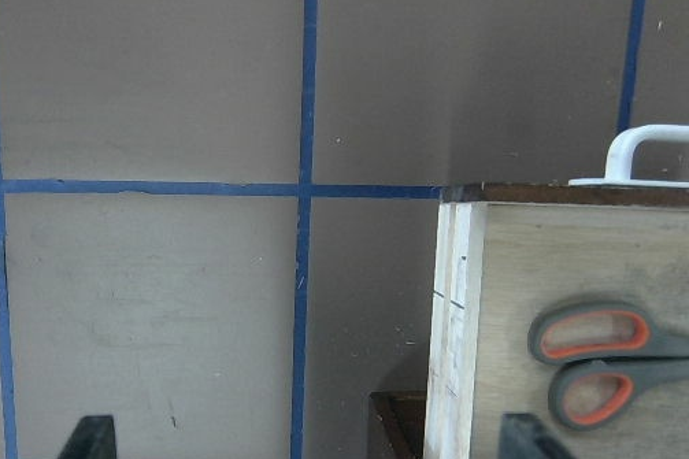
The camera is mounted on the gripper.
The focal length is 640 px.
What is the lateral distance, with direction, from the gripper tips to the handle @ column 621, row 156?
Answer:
right 22.4 cm
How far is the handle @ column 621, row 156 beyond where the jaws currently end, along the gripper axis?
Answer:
29.3 cm
